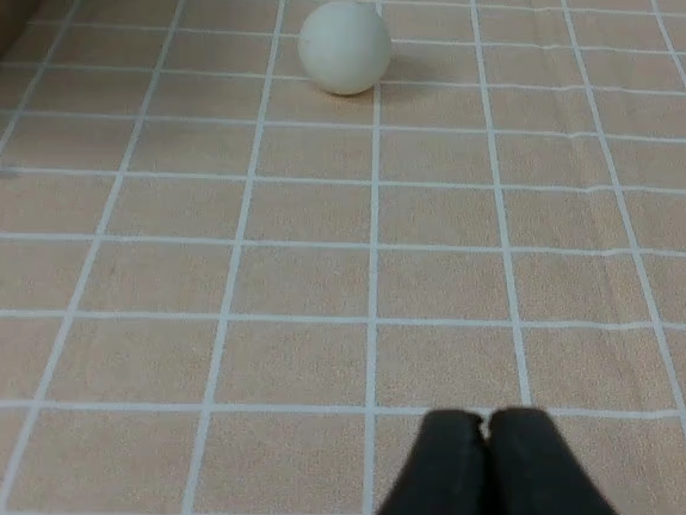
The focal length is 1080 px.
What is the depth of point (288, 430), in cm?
31.7
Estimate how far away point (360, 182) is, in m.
0.42
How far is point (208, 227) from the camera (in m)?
0.39
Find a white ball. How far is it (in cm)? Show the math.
Location: (345, 35)
Edges: (344, 1), (344, 94)
Apparent size = 94 - 1 = 93 px
Real size ~ 3.9 cm
Depth = focal length * real size / apparent size = 1080 * 3.9 / 93 = 45.3 cm
